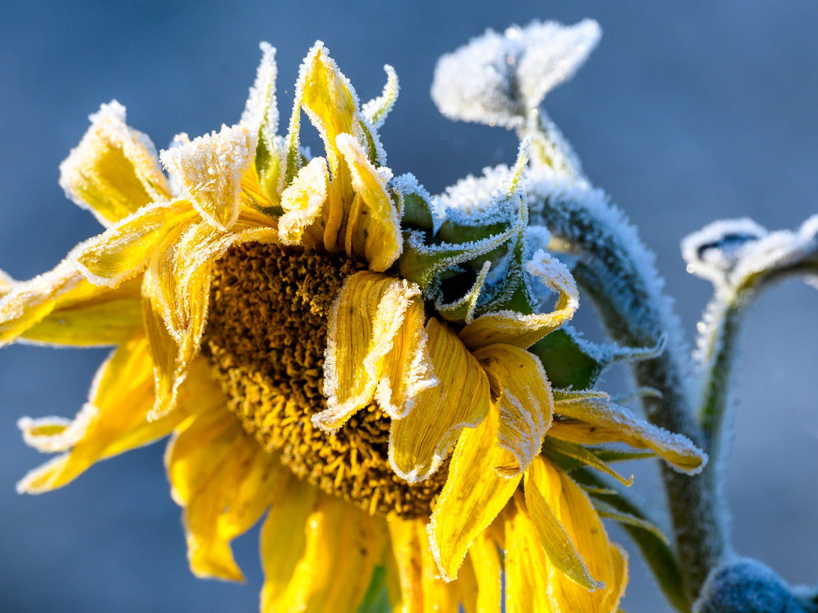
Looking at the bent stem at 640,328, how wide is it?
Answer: 11 mm.
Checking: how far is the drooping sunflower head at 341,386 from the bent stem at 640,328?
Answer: 66 mm.
